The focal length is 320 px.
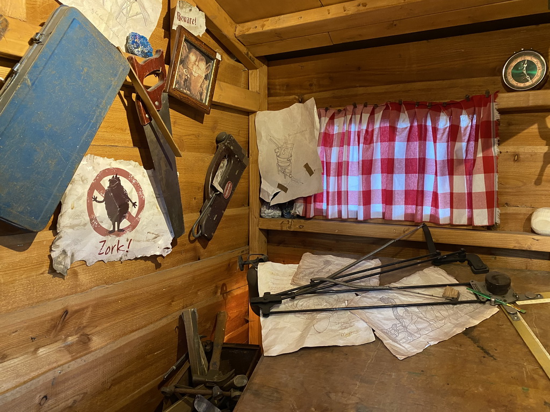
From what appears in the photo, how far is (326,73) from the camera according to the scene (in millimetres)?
1859

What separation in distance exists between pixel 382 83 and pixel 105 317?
171cm

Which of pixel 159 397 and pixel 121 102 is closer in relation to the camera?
pixel 121 102

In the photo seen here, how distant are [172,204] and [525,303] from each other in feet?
4.48

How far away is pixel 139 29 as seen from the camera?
1.20 meters

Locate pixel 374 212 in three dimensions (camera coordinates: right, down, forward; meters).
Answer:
(0.52, 0.03, 1.70)

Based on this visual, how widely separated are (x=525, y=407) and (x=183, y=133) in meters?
1.46

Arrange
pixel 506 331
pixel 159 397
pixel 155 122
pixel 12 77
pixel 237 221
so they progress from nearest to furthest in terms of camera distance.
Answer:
1. pixel 12 77
2. pixel 506 331
3. pixel 155 122
4. pixel 159 397
5. pixel 237 221

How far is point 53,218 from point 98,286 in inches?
11.7

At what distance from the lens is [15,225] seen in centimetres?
87

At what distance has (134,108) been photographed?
121 centimetres

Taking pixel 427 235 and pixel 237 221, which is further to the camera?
pixel 237 221

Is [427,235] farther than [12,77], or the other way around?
[427,235]

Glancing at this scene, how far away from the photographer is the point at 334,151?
5.85ft

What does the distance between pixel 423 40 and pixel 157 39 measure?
51.0 inches

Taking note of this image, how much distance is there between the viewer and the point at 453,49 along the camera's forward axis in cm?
160

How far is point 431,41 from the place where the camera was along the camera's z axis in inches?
64.4

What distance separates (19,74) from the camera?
2.68 feet

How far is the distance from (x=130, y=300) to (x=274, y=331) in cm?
61

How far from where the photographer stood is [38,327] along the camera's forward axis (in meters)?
1.00

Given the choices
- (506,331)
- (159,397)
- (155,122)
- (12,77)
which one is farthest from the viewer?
(159,397)

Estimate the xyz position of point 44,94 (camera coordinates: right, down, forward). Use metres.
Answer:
(-0.61, -0.30, 0.86)

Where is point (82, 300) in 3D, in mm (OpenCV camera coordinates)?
(-664, 327, 1113)
